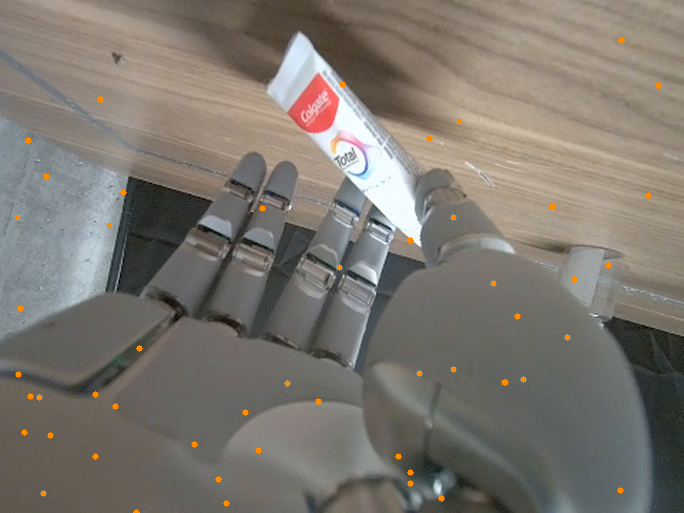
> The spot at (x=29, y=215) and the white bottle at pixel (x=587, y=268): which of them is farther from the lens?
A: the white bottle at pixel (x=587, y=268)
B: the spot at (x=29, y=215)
B
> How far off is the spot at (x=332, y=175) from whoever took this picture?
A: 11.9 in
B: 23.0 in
A
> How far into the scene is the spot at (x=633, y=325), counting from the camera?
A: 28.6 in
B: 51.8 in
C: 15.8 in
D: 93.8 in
A
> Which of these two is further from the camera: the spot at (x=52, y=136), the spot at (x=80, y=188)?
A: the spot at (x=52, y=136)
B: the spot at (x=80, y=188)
B
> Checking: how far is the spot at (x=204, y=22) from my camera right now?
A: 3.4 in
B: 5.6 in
B
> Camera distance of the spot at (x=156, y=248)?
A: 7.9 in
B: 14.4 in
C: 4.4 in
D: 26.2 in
D
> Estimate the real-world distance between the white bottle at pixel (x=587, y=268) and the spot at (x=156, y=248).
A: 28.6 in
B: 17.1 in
A
